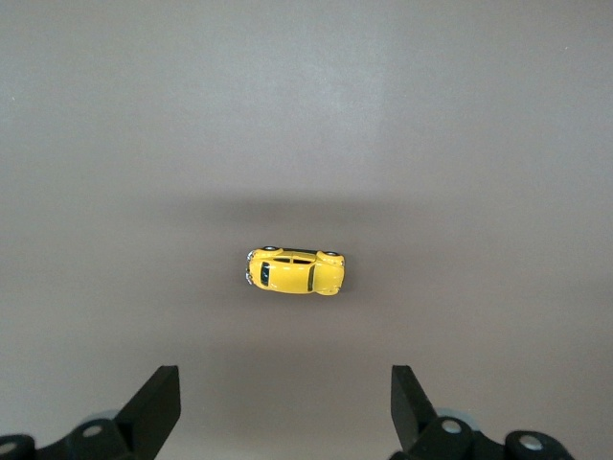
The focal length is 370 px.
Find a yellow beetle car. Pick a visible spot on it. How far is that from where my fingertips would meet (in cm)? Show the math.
Where the fingertips would meet: pixel (286, 374), depth ≈ 16.4 cm
Yellow beetle car: pixel (275, 268), depth ≈ 39.1 cm
Forward = object depth − fingertip depth = 39.1 − 16.4 = 22.7 cm
Right of the fingertips ≈ -2.6 cm
Down from the fingertips ≈ -2.6 cm
Distance = √(forward² + right² + down²) = √(22.7² + (-2.6)² + (-2.6)²) = 23.0 cm
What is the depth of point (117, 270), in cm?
42.5
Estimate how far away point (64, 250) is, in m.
0.418
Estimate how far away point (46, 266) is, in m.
0.423
